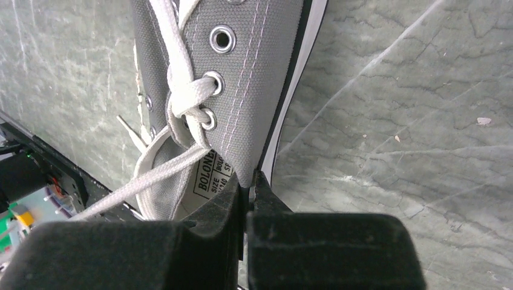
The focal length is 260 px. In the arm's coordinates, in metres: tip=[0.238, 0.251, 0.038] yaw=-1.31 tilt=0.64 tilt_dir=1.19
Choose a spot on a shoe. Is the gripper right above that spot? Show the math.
Shoe: pixel (223, 48)
Going straight down, the gripper lands at: (275, 153)
Gap right in the picture: about 0.006 m (as if seen from straight overhead; perspective puts the point's pixel left of the landing spot)
Gap up in the picture: about 0.073 m
Picture right, in the arm's axes = (cos(yaw), sin(yaw)) = (cos(-1.31), sin(-1.31)) = (0.258, -0.966)
Picture up, in the arm's axes = (-sin(yaw), cos(yaw)) = (0.966, 0.258)
Move = gap right * picture right + gap up * picture up = 0.006 * (0.258, -0.966) + 0.073 * (0.966, 0.258) = (0.072, 0.013) m
New position = tip + move = (0.238, 0.251) + (0.072, 0.013) = (0.310, 0.264) m
Distance to move = sqrt(0.072^2 + 0.013^2) = 0.073 m
Lined up (within 0.02 m)? 0.073 >= 0.02, so no
